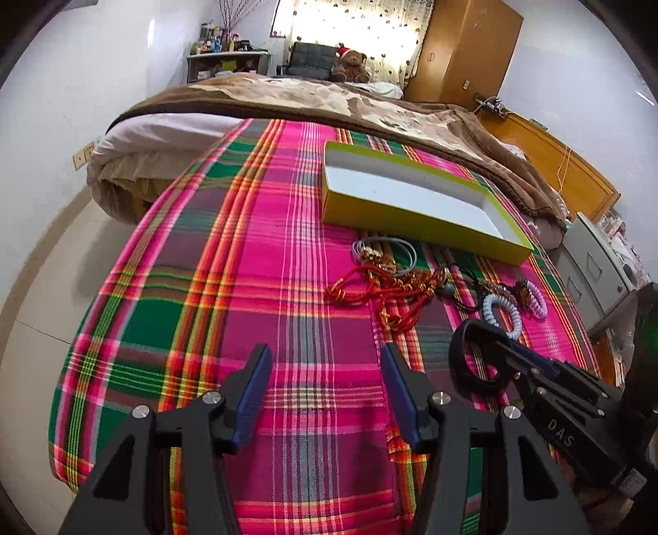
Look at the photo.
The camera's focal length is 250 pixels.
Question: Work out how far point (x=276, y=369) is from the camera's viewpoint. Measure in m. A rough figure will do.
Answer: 0.13 m.

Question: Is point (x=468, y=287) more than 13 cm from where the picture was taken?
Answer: Yes

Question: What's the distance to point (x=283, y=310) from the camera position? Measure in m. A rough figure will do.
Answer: Maybe 0.16 m.

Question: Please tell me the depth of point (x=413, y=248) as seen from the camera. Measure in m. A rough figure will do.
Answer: I'd say 0.23 m.

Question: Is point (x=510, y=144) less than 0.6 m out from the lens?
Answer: No

